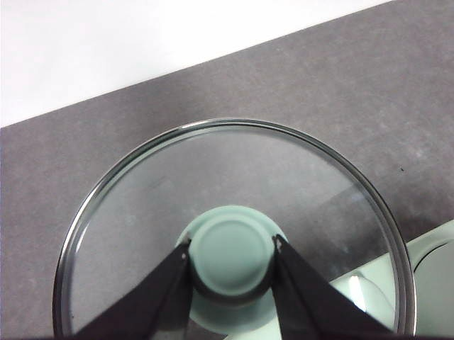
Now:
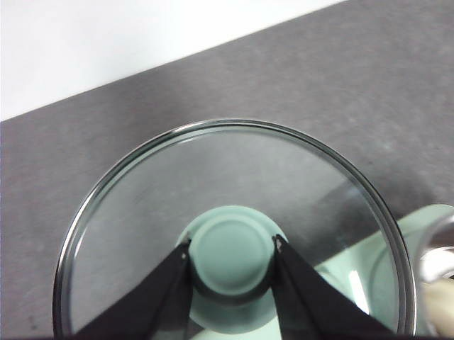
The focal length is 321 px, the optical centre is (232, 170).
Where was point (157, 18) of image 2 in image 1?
[192, 20]
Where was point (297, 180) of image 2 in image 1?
[329, 184]
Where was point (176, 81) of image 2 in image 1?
[206, 82]
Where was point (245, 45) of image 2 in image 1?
[274, 48]
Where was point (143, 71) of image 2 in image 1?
[174, 71]
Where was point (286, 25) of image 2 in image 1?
[316, 30]
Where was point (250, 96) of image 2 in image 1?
[280, 99]
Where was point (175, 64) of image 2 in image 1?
[205, 65]
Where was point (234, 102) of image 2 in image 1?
[264, 105]
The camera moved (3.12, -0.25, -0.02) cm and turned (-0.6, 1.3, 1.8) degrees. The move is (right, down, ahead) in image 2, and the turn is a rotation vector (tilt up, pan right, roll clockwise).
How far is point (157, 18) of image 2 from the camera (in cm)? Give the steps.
In image 1: (192, 20)
Lens distortion: small
With the camera's turn undone = (192, 20) rotated by (0.6, -1.3, -1.8) degrees = (180, 17)
Disparity in x = 180 - 157 = 23 px
Pixels from centre = 180 - 232 = -52 px
Depth = (focal length · move right - pixels from centre · move ahead) / disparity = (321 · 3.12 - (-52) · (-0.02)) / 23 = (1001.52 - 1.04) / 23 = 1000.48 / 23 = 43.5 cm
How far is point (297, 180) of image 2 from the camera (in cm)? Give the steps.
In image 1: (329, 184)
Lens distortion: small
With the camera's turn undone = (329, 184) rotated by (0.6, -1.3, -1.8) degrees = (321, 178)
Disparity in x = 321 - 297 = 24 px
Pixels from centre = 321 - 232 = 89 px
Depth = (focal length · move right - pixels from centre · move ahead) / disparity = (321 · 3.12 - 89 · (-0.02)) / 24 = (1001.52 - (-1.78)) / 24 = 1003.3 / 24 = 41.8 cm
